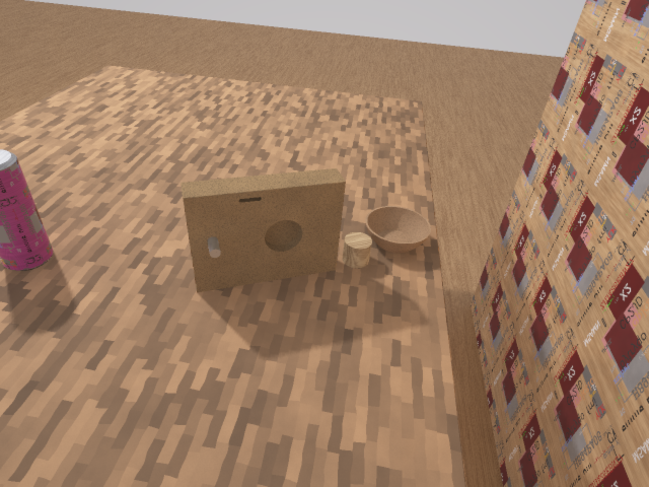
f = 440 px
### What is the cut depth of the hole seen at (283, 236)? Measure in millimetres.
About 12 millimetres.

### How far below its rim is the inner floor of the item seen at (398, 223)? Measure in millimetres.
About 28 millimetres.

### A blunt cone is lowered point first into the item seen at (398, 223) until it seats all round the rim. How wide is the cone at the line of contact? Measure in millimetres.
About 84 millimetres.

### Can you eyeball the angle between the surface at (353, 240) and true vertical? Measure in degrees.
About 89°.

